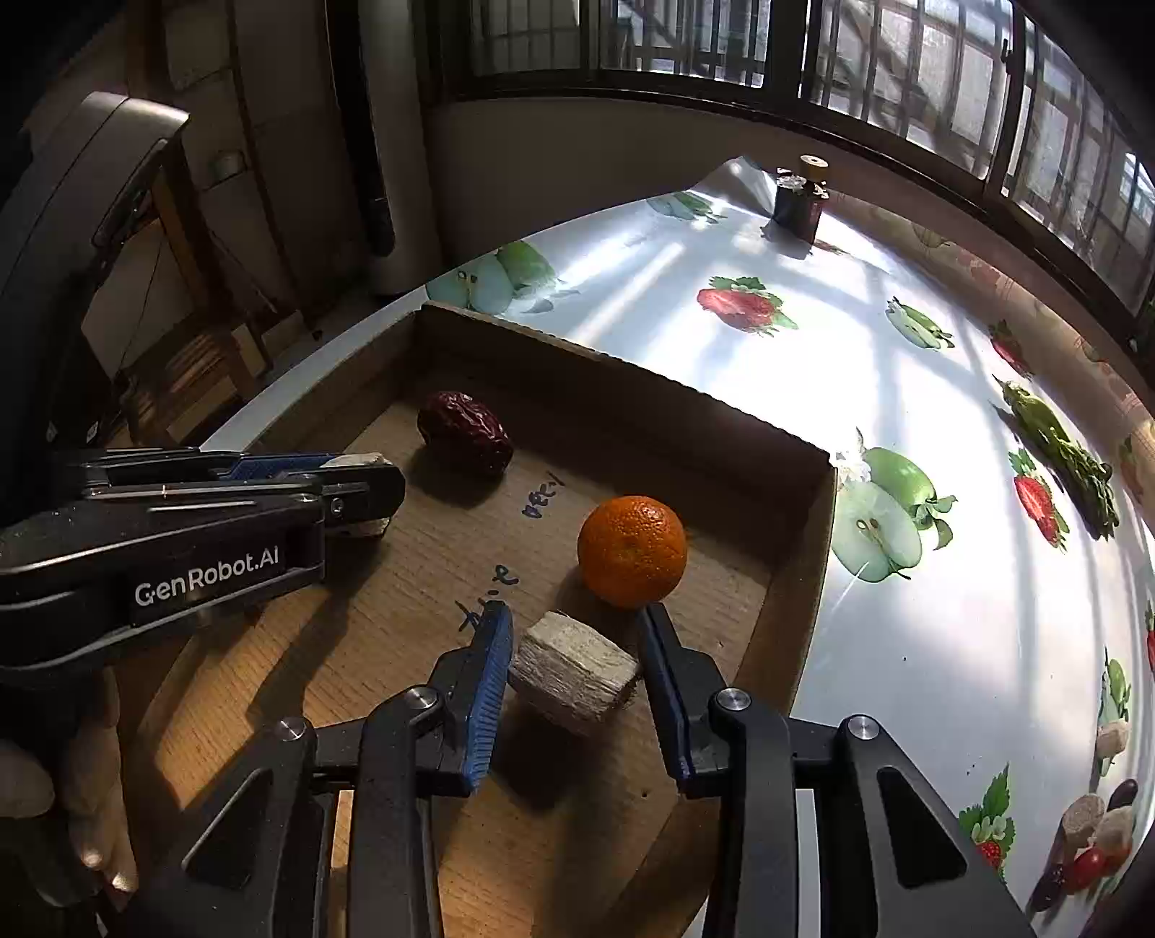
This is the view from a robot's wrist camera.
### From the camera's view, to catch the small bottle at (800, 197) before it topples sideways into the dark red date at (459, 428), put the support on its right or left side?
left

### If the arm drove the camera straight at either of the dark red date or the small bottle at (800, 197) at the same speed, which would leave more time to stop before impact?
the small bottle

### If the camera may only move in a straight line, which of the small bottle at (800, 197) or the dark red date is the longer trip to bump?
the small bottle

### Does hugging the left side of the frame give more or less clearance from the small bottle at (800, 197) than hugging the right side?
more

